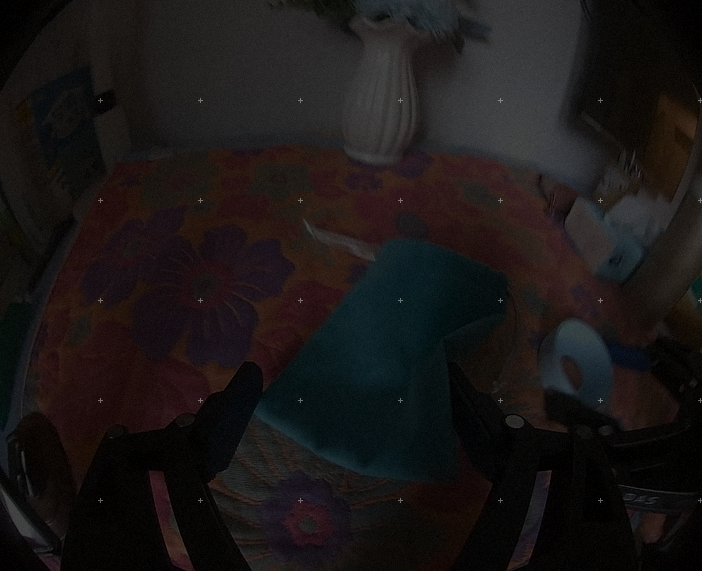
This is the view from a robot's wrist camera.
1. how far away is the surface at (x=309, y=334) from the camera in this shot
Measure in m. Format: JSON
{"value_m": 0.138}
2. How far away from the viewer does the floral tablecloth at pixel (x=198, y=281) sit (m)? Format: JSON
{"value_m": 0.149}
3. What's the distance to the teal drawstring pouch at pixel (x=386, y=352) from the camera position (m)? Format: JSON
{"value_m": 0.129}
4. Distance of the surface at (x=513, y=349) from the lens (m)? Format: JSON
{"value_m": 0.144}
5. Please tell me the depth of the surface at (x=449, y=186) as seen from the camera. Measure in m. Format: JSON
{"value_m": 0.261}
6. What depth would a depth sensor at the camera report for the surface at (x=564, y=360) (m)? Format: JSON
{"value_m": 0.143}
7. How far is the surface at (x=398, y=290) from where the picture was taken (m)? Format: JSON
{"value_m": 0.148}
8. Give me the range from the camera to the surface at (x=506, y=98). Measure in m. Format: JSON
{"value_m": 0.309}
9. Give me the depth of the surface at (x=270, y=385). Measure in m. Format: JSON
{"value_m": 0.116}
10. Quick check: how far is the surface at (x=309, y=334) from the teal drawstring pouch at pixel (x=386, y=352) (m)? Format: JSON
{"value_m": 0.041}
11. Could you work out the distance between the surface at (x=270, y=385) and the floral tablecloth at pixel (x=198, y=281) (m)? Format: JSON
{"value_m": 0.083}
